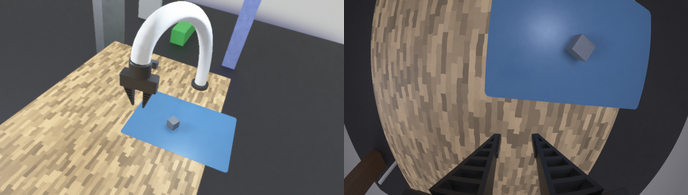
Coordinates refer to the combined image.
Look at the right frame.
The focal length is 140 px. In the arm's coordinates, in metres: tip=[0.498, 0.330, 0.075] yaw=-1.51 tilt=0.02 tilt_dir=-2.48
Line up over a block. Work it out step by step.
Block: pixel (580, 47)
Spot straight below the gripper: (515, 91)
Gap right in the image ≈ 0.118 m
Gap up in the image ≈ 0.093 m
Image right, in the arm's axes = (cos(yaw), sin(yaw)) = (cos(-1.51), sin(-1.51)) = (0.061, -0.998)
Image up, in the arm's axes = (-sin(yaw), cos(yaw)) = (0.998, 0.061)
Move = gap right × image right + gap up × image up = 0.118 × (0.061, -0.998) + 0.093 × (0.998, 0.061) = (0.100, -0.112) m
Goal = tip + move = (0.498, 0.330) + (0.100, -0.112) = (0.598, 0.218) m
Length of the move = √(0.100² + (-0.112)²) = 0.150 m
Lined up already (within 0.02 m)? 0.150 ≥ 0.02, so no
